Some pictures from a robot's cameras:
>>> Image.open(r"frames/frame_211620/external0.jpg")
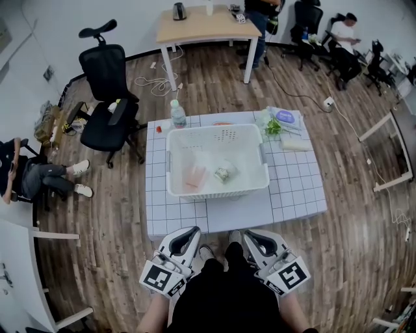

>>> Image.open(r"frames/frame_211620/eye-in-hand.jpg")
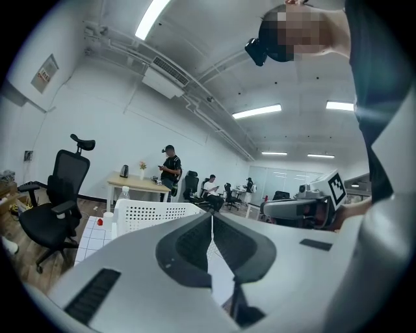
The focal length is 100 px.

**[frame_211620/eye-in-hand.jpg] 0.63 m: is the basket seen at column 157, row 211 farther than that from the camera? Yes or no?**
no

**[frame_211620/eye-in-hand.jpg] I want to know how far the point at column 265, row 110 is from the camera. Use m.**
1.85 m

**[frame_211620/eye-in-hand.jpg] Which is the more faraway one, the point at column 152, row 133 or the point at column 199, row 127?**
the point at column 199, row 127

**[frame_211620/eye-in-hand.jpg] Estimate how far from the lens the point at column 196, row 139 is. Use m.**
3.15 m

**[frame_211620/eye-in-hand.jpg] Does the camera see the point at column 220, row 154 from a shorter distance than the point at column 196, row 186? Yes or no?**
no

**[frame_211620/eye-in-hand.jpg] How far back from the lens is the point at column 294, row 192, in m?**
3.79 m

